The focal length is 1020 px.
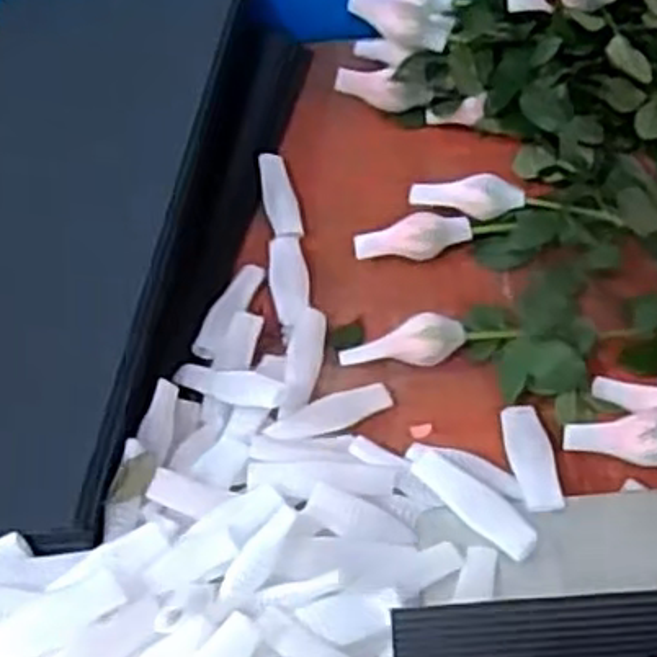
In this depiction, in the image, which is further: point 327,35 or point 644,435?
point 327,35

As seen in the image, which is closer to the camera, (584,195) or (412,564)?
(412,564)

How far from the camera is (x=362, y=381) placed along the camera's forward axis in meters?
0.70

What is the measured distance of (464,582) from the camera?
0.57m

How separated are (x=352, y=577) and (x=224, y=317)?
9.24 inches

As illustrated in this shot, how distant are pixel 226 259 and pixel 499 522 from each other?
30.7 cm

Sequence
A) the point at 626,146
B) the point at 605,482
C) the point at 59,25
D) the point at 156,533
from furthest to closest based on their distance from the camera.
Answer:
the point at 59,25 → the point at 626,146 → the point at 605,482 → the point at 156,533

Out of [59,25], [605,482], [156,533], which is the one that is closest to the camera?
[156,533]

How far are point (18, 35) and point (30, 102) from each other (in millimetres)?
75

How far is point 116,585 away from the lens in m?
0.53

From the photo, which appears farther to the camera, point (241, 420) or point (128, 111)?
point (128, 111)

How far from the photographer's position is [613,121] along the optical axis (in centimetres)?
83.0

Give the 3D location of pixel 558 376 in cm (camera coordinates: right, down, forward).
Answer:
(14.6, 3.1, 64.8)

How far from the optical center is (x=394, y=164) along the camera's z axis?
33.48 inches

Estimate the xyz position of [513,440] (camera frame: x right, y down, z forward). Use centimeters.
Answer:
(11.8, 7.1, 64.4)

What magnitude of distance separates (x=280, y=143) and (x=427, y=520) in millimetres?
381

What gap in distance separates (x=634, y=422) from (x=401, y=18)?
0.40m

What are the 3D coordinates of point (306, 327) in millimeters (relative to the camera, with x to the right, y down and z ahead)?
(-15, 0, 711)

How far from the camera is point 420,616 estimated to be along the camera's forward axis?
36.8 centimetres

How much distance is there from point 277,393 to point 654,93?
0.38 meters

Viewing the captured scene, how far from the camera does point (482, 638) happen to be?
0.37 metres

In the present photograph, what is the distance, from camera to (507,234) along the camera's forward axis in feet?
2.47

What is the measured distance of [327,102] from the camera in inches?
35.28
